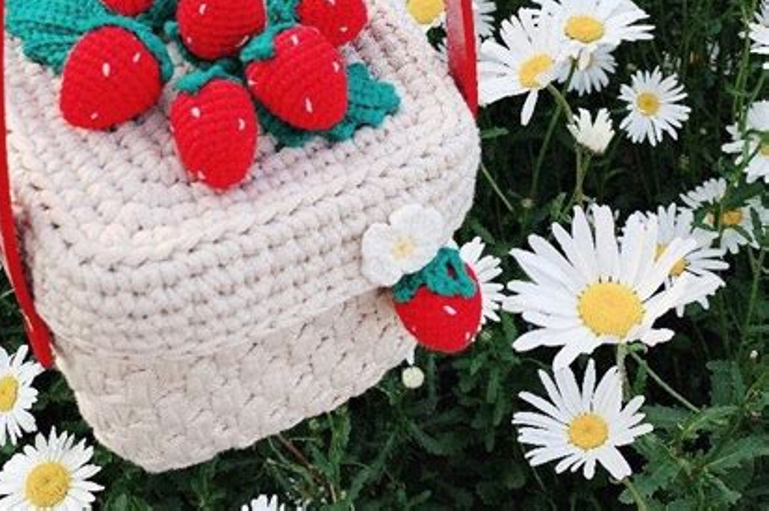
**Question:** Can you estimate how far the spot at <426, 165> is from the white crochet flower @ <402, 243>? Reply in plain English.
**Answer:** Just about 2.9 cm.

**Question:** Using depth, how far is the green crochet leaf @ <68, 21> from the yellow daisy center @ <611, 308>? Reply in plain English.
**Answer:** They're about 24.6 cm apart.

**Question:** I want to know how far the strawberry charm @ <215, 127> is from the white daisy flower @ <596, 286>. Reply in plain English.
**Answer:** Approximately 22.1 cm.

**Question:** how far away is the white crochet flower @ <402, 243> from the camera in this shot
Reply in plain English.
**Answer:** The depth is 67.8 cm.

